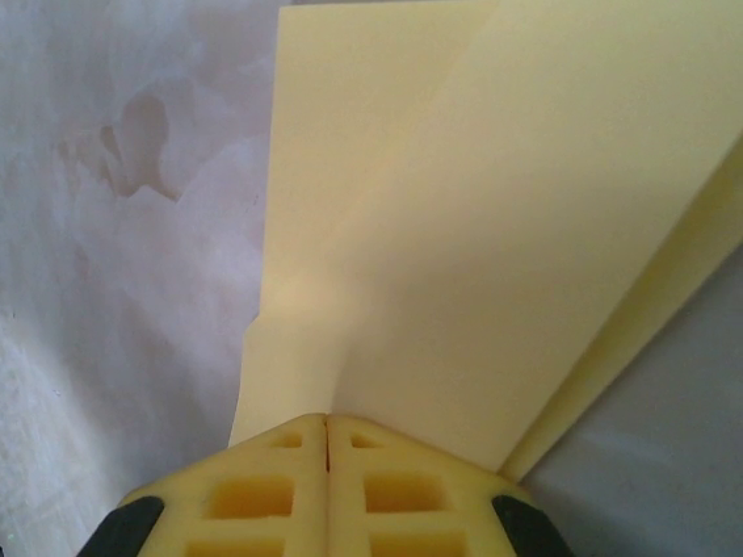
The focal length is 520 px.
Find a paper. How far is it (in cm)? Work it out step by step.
Position in the image: (461, 288)
Opposite edges: (414, 135), (627, 290)
Size in pixels = √((627 − 414)² + (290 − 135)²) = 263 px
True size ≈ 3.4 cm
Depth = focal length × true size ÷ size in pixels = 520 × 3.4 ÷ 263 = 6.7 cm
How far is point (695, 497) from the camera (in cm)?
5.6
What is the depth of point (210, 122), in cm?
11.3
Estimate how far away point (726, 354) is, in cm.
5.3
